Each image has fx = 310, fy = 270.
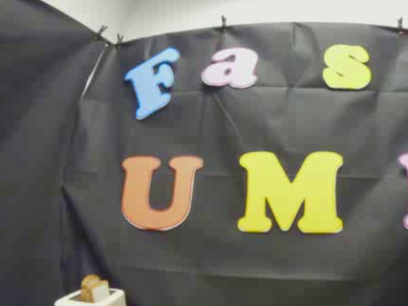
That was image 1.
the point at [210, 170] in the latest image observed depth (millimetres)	1049
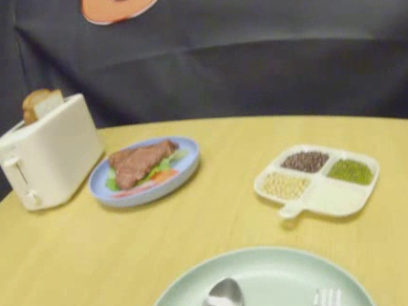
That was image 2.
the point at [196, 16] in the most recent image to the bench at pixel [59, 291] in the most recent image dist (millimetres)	733
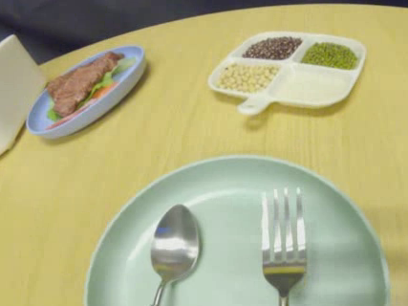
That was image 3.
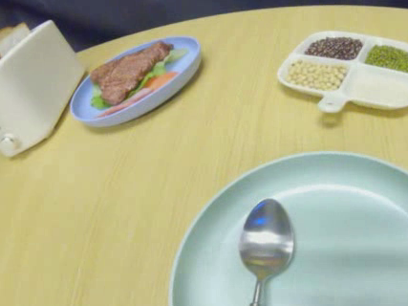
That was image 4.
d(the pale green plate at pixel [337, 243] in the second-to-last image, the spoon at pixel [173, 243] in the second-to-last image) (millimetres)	117
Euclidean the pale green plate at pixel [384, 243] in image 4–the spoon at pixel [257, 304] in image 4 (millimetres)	100
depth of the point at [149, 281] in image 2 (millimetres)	316
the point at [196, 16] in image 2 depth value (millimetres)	732
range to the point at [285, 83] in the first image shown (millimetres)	1098
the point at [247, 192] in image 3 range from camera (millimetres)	233
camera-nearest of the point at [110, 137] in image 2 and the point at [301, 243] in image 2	point at [301, 243] in image 2
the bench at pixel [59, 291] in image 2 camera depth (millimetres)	330
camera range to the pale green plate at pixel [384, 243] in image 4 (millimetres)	174
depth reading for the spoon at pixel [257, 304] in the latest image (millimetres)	168
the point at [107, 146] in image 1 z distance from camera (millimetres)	1145
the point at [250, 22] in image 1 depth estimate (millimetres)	1267
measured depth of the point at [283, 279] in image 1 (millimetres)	866
